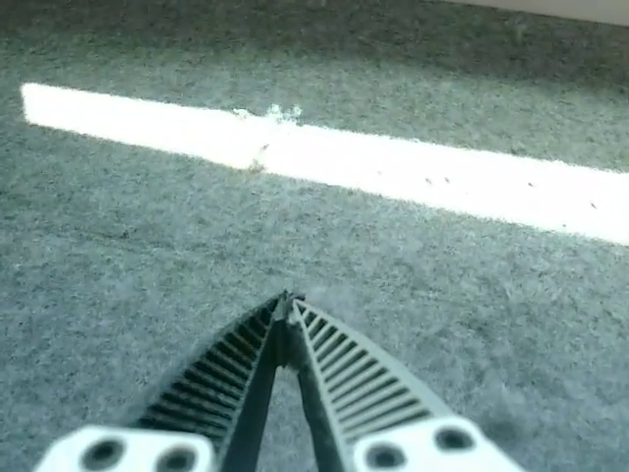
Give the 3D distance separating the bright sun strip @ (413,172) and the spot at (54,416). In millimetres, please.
The distance is about 255mm.
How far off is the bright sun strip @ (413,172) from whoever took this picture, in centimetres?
Roughly 30.9cm from the viewpoint.
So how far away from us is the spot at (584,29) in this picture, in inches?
It's about 15.8in away.
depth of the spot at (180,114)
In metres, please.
The depth is 0.325m.
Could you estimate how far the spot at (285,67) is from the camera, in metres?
About 0.356m.
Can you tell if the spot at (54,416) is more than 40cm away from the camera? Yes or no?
No.
